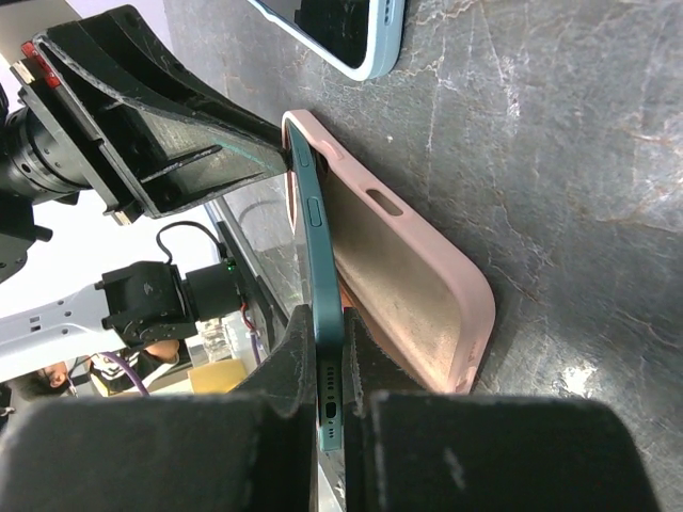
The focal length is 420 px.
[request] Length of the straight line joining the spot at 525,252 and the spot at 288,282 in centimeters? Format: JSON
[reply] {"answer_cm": 25.1}
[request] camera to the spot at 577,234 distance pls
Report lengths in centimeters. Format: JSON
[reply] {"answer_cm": 9.4}
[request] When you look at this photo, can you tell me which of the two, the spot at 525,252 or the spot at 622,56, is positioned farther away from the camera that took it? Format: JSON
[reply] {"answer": "spot at 525,252"}
